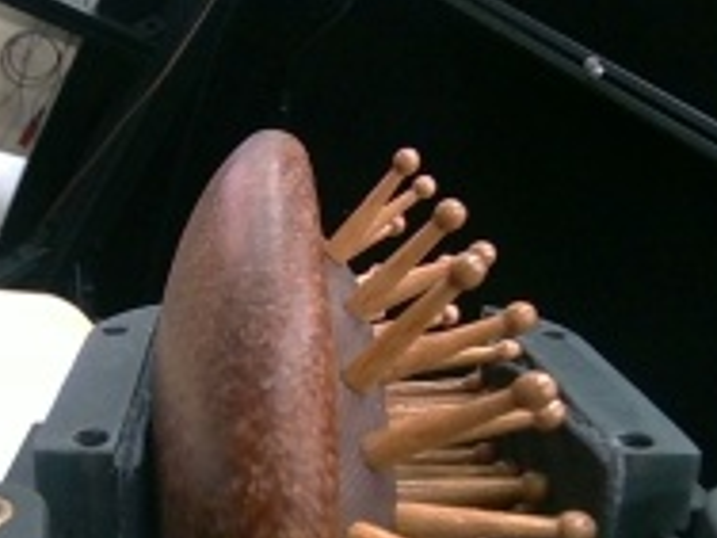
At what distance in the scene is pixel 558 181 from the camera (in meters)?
1.238

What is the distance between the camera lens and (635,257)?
1.178 m

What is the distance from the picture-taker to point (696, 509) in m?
0.084

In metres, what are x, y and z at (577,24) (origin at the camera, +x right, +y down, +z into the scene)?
(0.299, -0.339, 1.238)

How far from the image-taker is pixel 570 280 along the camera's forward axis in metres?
1.221

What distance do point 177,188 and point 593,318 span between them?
74.4cm

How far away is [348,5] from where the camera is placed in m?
1.450

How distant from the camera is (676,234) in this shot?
1.151 metres

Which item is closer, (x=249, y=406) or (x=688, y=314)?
(x=249, y=406)

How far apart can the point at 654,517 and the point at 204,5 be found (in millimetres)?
1378

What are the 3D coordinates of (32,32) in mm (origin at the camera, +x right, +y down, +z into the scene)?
(-626, -454, 1548)

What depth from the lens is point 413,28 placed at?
4.522ft

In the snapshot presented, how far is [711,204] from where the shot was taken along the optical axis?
3.705 feet

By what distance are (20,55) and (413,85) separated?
0.769 meters

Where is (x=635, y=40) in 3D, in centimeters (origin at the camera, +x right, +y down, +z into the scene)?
(36.3, -30.4, 119.6)

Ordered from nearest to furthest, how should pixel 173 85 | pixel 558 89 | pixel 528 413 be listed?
pixel 528 413, pixel 558 89, pixel 173 85

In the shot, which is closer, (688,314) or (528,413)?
(528,413)

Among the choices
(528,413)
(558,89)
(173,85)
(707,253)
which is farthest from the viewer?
(173,85)

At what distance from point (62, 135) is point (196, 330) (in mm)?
1435

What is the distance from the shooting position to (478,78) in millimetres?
1312

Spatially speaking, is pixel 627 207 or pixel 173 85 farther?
pixel 173 85

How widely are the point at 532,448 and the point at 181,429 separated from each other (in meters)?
0.042
